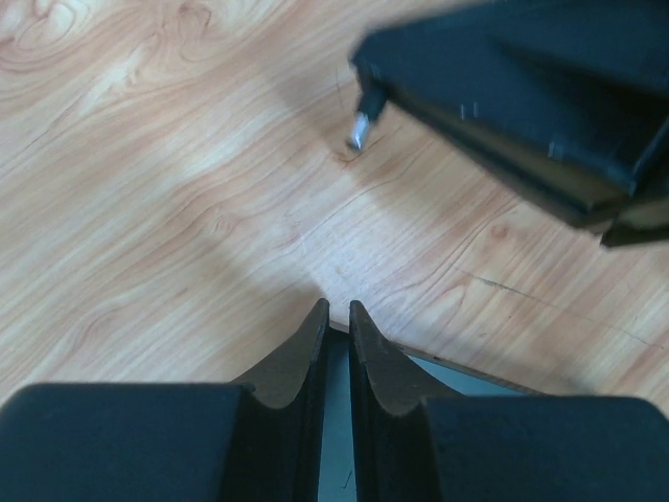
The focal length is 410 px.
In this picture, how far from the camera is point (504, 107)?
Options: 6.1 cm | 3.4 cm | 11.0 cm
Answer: 11.0 cm
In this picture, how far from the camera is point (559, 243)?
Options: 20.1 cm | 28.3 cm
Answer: 20.1 cm
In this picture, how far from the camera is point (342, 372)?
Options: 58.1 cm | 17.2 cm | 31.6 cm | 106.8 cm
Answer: 17.2 cm
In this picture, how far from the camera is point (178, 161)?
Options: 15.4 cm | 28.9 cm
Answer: 15.4 cm
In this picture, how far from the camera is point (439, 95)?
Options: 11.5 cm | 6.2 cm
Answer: 11.5 cm
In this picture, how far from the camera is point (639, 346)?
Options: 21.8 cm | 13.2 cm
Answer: 21.8 cm
